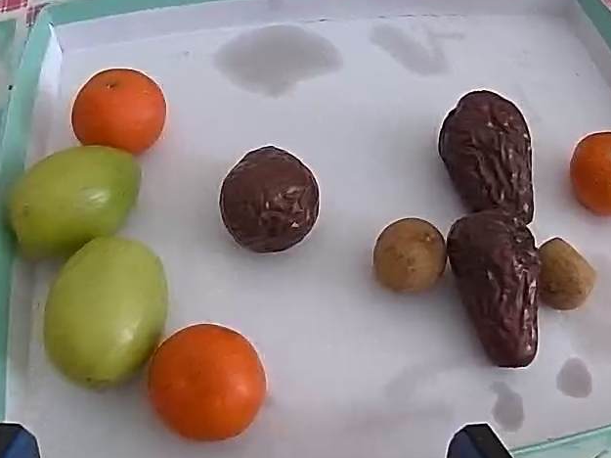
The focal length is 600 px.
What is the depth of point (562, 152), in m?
0.237
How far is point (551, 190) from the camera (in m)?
0.228
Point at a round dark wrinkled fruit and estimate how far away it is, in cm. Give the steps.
Location: (271, 193)
Edges: (232, 238), (305, 165)
Size in the image = √((305 − 232)² + (238 − 165)²) = 103 px
Physical size ≈ 3.6 cm
Distance from the camera = focal length × physical size / size in the image = 600 × 3.6 / 103 = 21.0 cm
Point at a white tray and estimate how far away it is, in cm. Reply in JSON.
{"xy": [374, 378], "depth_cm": 19.6}
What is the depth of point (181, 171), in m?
0.240
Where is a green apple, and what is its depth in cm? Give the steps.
Location: (108, 294)
Edges: (90, 386), (120, 237)
Size in the image = √((120 − 90)² + (386 − 237)²) = 152 px
Physical size ≈ 4.8 cm
Distance from the camera = focal length × physical size / size in the image = 600 × 4.8 / 152 = 18.9 cm
